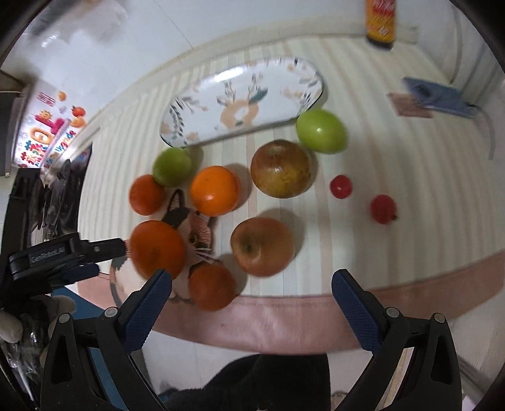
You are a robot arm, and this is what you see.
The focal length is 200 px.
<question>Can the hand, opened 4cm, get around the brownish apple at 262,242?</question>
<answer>Nope</answer>
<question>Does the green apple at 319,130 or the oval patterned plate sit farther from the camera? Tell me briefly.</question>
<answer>The oval patterned plate lies farther out.</answer>
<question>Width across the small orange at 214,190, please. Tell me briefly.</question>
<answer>6.0cm or so.</answer>
